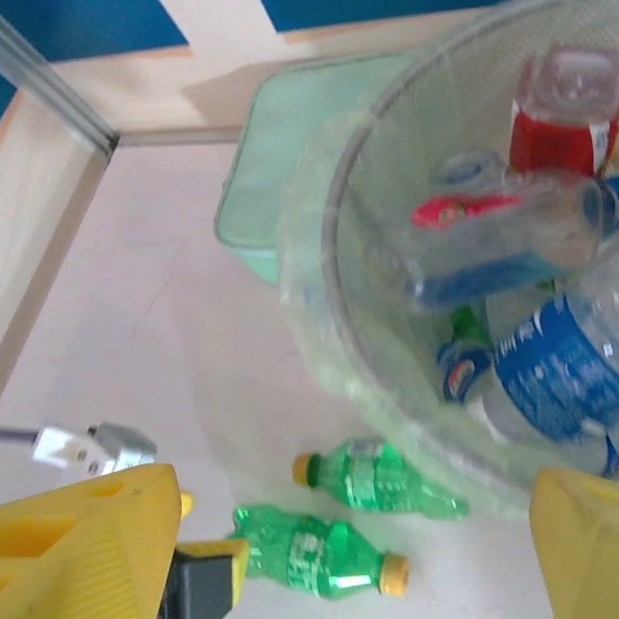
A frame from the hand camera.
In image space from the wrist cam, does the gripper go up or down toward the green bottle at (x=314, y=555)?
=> It has to go down to point at the green bottle at (x=314, y=555).
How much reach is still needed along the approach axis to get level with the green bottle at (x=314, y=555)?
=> Approx. 20.5 cm.
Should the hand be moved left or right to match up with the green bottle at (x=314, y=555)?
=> Easy: left.
